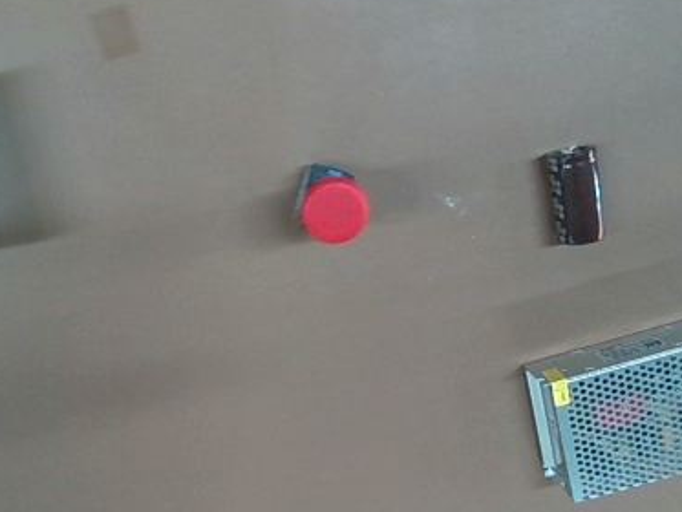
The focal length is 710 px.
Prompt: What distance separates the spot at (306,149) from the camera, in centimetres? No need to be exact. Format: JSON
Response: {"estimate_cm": 48}

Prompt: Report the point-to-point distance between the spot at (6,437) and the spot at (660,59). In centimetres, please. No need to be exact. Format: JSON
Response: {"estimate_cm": 53}

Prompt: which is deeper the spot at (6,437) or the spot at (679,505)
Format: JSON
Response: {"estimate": "spot at (679,505)"}

